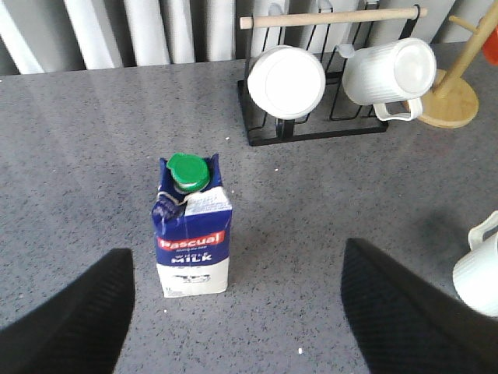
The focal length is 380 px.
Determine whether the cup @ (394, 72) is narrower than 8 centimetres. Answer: no
